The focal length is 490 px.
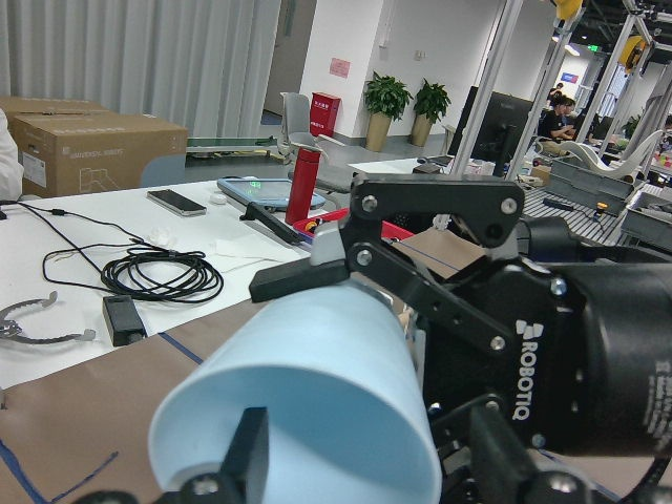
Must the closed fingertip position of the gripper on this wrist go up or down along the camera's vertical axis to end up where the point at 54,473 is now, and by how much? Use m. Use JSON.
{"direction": "down", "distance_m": 0.152}

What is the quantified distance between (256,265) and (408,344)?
37.73 inches

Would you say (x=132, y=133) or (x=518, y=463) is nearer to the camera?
(x=518, y=463)

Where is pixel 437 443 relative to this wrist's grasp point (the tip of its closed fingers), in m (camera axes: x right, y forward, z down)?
(0.024, 0.021, 0.013)

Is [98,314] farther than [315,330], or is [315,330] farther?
[98,314]

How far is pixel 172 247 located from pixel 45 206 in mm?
322

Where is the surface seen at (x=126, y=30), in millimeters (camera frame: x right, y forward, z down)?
(-1477, 3345, -1524)

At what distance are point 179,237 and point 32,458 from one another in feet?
2.37

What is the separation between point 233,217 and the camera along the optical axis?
1.34 meters

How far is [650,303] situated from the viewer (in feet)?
0.55

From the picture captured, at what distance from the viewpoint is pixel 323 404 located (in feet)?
0.52

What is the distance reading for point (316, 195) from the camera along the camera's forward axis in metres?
1.49

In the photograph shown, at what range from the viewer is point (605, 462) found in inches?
26.34

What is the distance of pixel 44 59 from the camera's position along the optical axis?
2982mm

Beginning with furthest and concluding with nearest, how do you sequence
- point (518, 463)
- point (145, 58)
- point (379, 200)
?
point (145, 58), point (379, 200), point (518, 463)

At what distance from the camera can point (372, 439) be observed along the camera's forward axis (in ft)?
0.51

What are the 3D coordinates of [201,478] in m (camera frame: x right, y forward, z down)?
(-0.031, 0.108, 0.050)

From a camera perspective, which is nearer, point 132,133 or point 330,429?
point 330,429

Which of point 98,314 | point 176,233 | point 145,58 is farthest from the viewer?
point 145,58

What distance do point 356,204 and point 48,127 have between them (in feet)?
9.38

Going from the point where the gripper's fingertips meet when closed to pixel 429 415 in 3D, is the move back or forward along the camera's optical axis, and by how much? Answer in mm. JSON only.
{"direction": "forward", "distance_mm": 23}

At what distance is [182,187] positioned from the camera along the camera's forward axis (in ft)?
4.78

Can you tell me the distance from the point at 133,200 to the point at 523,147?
130.6 cm

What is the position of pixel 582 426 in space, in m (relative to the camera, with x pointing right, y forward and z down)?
(0.084, 0.168, 0.061)

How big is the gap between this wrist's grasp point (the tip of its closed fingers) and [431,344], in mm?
38

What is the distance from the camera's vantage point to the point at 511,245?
0.18 meters

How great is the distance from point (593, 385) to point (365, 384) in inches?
3.54
